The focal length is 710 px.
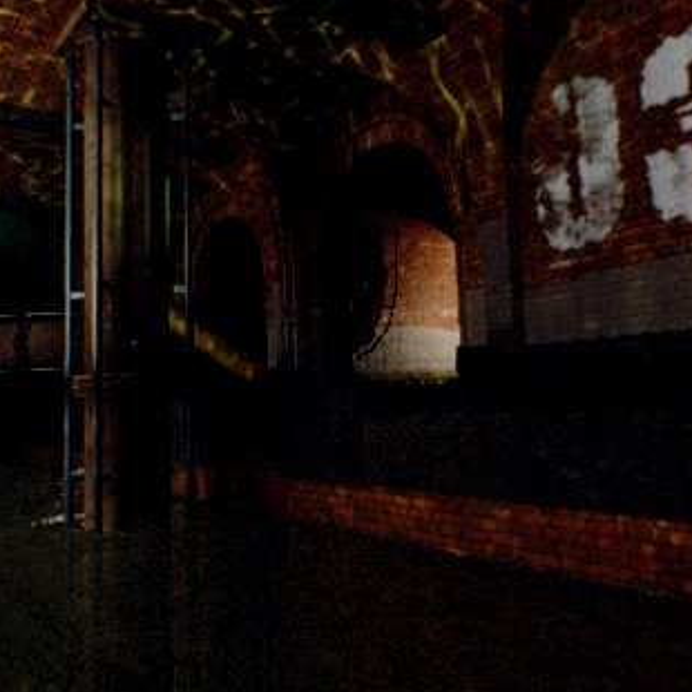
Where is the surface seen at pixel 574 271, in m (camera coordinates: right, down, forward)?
(2.57, -0.85, 7.94)

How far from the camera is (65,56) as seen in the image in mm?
9065

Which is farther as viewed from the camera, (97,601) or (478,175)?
(478,175)

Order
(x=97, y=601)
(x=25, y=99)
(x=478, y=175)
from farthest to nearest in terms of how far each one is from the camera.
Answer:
1. (x=25, y=99)
2. (x=478, y=175)
3. (x=97, y=601)

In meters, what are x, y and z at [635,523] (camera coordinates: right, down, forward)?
(1.98, 1.20, 4.92)

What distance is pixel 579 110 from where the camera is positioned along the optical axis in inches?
311

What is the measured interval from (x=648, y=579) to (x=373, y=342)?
15291 millimetres

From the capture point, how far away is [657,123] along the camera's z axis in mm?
7150

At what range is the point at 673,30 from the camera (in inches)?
276

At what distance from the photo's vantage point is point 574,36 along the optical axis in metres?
7.94

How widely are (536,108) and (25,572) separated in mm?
16791

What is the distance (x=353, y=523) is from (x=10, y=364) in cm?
956

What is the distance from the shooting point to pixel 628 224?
7.41 m

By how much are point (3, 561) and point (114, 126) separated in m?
16.5

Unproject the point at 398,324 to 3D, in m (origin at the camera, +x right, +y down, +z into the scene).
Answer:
(1.53, -0.66, 20.57)

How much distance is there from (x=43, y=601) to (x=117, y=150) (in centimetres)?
1253

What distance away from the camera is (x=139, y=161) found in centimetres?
837

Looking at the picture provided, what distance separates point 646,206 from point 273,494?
5520 millimetres

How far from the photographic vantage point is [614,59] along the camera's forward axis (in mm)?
7536

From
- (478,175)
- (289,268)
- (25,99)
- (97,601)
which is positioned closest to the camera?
(97,601)

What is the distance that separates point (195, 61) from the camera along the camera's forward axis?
9543 mm

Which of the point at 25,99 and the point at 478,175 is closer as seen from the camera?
the point at 478,175
